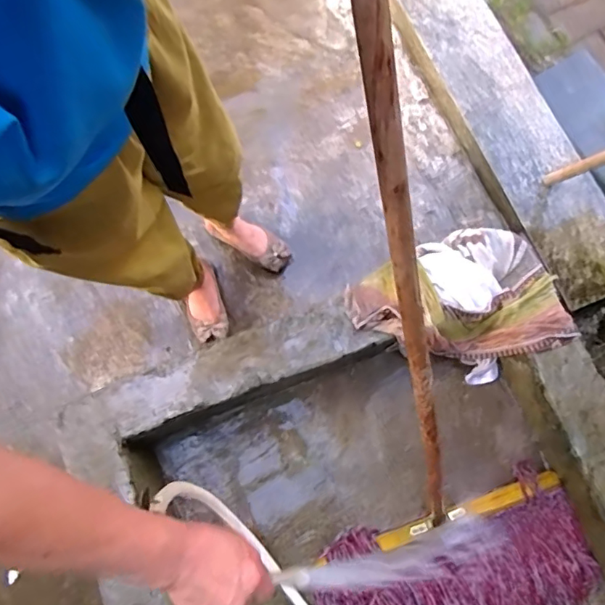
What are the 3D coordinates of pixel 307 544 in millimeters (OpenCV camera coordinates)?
(12, 526, 1116)

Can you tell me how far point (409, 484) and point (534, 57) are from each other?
1.20 metres

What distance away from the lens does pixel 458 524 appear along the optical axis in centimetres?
106.5

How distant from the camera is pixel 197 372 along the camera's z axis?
1.03m

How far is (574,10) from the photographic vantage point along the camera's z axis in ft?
4.88

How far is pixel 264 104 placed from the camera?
54.82 inches

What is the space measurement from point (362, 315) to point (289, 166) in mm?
517

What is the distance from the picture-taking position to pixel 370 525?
1.12 metres

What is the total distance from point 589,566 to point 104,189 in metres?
1.16

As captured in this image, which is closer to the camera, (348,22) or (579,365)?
(579,365)

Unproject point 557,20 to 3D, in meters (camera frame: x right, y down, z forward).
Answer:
(0.738, -0.815, 1.485)

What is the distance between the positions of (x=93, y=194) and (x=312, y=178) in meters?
0.84

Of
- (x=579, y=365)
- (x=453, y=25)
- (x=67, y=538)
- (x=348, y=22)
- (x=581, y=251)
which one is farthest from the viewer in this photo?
(x=348, y=22)

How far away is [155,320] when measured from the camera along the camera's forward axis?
4.107 ft

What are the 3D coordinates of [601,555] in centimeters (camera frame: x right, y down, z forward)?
(60.4, 51.0, 103.5)

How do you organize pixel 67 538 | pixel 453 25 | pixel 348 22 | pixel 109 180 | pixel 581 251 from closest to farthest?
1. pixel 67 538
2. pixel 109 180
3. pixel 581 251
4. pixel 453 25
5. pixel 348 22

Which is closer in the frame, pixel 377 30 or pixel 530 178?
pixel 377 30

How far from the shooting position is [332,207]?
4.277 ft

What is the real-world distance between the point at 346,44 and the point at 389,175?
112.0cm

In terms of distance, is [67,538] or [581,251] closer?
[67,538]

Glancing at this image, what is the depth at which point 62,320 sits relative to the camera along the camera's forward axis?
1.27m

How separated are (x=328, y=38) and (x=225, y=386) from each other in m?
1.01

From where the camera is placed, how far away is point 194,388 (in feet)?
3.37
